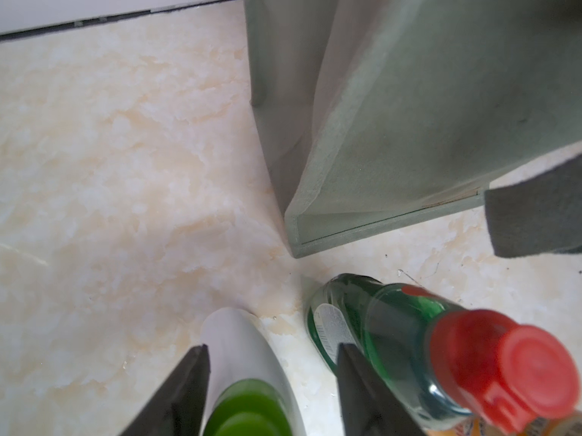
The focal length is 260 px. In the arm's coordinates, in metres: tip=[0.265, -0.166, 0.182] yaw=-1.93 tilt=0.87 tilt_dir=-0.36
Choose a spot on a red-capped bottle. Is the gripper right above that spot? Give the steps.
Red-capped bottle: at (461, 363)
Going straight down, the gripper lands at: (269, 343)
Offset right in the image ≈ 0.057 m
Offset up in the image ≈ 0.001 m
Image right, in the arm's axes = (cos(yaw), sin(yaw)) = (cos(-1.93), sin(-1.93)) = (-0.352, -0.936)
Image up, in the arm's axes = (-sin(yaw), cos(yaw)) = (0.936, -0.352)
Move = offset right × image right + offset up × image up = 0.057 × (-0.352, -0.936) + 0.001 × (0.936, -0.352) = (-0.019, -0.054) m
Goal = tip + move = (0.265, -0.166) + (-0.019, -0.054) = (0.246, -0.220) m
Distance to move = √((-0.019)² + (-0.054)²) = 0.057 m
Lined up (within 0.02 m)? 0.057 ≥ 0.02, so no
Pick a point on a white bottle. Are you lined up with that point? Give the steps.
White bottle: at (250, 410)
Going straight down, the gripper lands at: (269, 343)
Offset right in the image ≈ -0.007 m
Offset up in the image ≈ -0.012 m
Image right, in the arm's axes = (cos(yaw), sin(yaw)) = (cos(-1.93), sin(-1.93)) = (-0.352, -0.936)
Image up, in the arm's axes = (-sin(yaw), cos(yaw)) = (0.936, -0.352)
Move = offset right × image right + offset up × image up = -0.007 × (-0.352, -0.936) + (-0.012) × (0.936, -0.352) = (-0.009, 0.011) m
Goal = tip + move = (0.265, -0.166) + (-0.009, 0.011) = (0.256, -0.155) m
Distance to move = √((-0.009)² + 0.011²) = 0.014 m
Lined up (within 0.02 m)? 0.014 < 0.02, so yes
